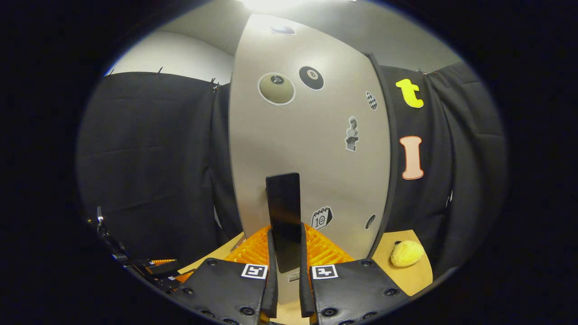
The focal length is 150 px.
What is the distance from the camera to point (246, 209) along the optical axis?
4.81 inches

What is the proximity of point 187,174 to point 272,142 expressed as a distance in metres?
0.85

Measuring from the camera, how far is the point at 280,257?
11.7cm

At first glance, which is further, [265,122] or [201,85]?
[201,85]

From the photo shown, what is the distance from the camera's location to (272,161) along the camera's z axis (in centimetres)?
13.8

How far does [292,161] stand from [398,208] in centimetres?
102.7

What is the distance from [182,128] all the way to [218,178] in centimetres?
44.3

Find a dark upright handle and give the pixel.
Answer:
(283, 216)

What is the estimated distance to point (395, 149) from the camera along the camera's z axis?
0.27 meters

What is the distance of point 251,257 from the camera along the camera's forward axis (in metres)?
0.08

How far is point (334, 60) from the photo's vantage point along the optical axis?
176 mm

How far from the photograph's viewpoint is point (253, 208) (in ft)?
0.42

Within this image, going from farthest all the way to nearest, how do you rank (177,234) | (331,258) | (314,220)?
(177,234)
(314,220)
(331,258)

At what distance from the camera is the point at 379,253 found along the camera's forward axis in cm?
49.2

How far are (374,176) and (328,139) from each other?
0.15 metres

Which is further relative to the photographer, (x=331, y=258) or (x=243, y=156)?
(x=243, y=156)

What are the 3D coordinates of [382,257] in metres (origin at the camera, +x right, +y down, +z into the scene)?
(0.445, 0.497, 0.448)

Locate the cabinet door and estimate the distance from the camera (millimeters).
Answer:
(311,135), 155 millimeters

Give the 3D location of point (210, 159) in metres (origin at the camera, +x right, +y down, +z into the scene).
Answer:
(-0.521, -0.048, 0.847)
